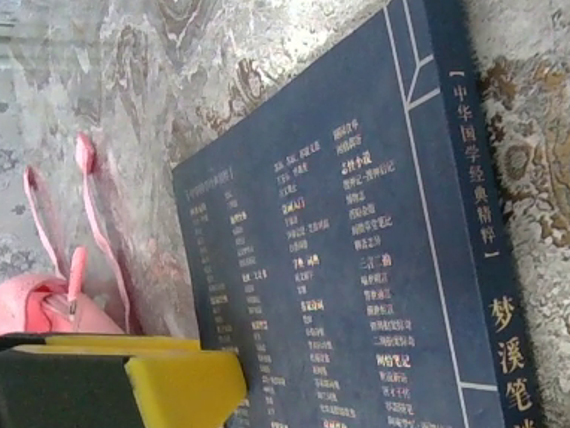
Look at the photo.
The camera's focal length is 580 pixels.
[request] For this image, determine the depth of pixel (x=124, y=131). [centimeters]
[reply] It's about 30.5 cm away.
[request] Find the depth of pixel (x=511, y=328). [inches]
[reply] The camera is 3.6 in from pixel (x=511, y=328).
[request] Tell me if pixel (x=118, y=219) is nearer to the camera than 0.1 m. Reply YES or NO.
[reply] NO
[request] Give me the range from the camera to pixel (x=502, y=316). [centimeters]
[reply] 9.2 cm, roughly.
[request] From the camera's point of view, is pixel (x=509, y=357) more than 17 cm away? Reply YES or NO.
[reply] NO
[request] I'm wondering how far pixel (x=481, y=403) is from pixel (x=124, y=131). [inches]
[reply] About 9.8 in.
